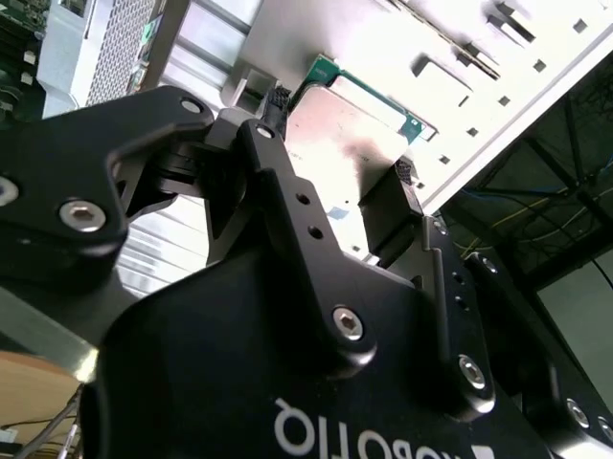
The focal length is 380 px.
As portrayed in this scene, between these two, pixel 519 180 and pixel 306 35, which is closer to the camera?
pixel 306 35

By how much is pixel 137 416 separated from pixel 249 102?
0.339 m

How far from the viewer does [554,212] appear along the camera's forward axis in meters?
1.514

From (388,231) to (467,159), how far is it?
12.39 inches

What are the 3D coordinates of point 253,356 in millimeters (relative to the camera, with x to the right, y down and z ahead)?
(-9, 22, 64)

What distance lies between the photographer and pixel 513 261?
5.158ft

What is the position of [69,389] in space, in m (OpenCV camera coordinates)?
(-0.625, 0.430, 0.998)

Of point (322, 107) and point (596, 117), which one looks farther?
point (596, 117)

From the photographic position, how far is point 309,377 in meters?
0.066

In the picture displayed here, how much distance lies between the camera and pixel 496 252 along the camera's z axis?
1.610 m

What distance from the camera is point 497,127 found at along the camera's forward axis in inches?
15.33

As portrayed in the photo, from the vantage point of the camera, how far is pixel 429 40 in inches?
12.89

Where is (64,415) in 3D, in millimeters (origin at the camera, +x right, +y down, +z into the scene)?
(-408, 319, 638)

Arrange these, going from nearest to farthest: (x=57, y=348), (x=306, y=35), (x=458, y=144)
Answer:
1. (x=57, y=348)
2. (x=306, y=35)
3. (x=458, y=144)

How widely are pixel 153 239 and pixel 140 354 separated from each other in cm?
44.0

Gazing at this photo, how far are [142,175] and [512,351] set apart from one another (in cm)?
11.5

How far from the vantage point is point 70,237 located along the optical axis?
5.9 centimetres

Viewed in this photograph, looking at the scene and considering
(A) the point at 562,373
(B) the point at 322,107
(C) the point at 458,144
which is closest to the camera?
(A) the point at 562,373

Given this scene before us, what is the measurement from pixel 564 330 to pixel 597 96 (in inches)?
31.63

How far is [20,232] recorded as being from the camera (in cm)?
5.6

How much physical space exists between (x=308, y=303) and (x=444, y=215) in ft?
5.024

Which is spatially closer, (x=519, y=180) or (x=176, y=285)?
(x=176, y=285)

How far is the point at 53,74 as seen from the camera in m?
0.185
